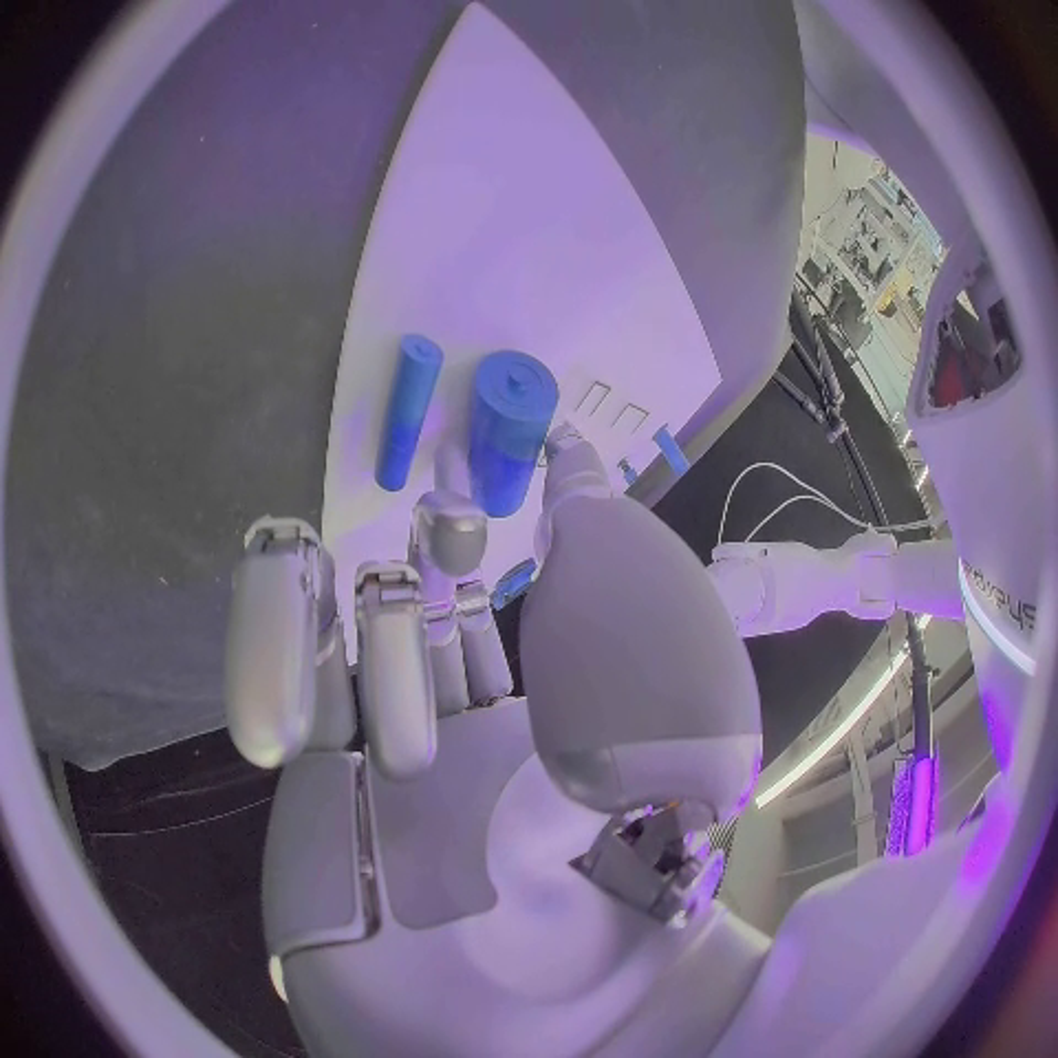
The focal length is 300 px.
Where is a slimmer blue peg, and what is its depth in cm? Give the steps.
Pixel: (404, 408)
Edges: (391, 491), (424, 338)
Span in the image = sqrt((424 - 391)**2 + (491 - 338)**2) = 157 px
True span ~ 4.9 cm
Depth = focal length * true span / span in the image = 300 * 4.9 / 157 = 9.4 cm
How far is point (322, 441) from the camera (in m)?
0.096
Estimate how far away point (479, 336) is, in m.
0.099
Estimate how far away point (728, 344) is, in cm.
23.3
